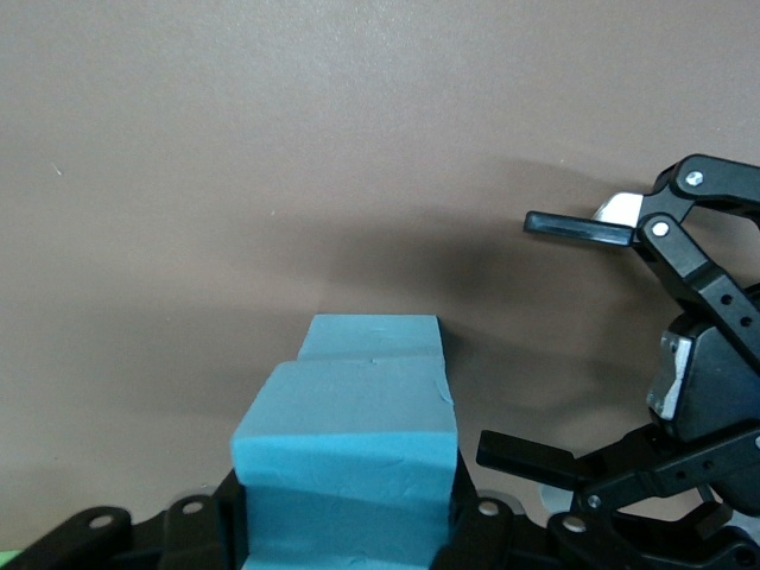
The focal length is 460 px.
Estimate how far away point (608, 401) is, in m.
0.25
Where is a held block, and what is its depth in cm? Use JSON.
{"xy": [344, 476], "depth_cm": 13.3}
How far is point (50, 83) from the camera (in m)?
0.21
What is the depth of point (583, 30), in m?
0.20
